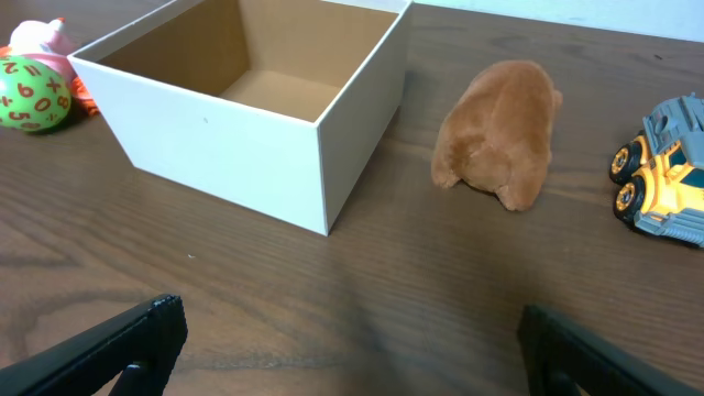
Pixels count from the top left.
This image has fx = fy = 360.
The depth of the green numbered ball is 12.2 inches.
In my own camera frame, to point at the green numbered ball I have to go up.
Taken left-right from the claw, the green numbered ball is located 10.9 inches to the left.
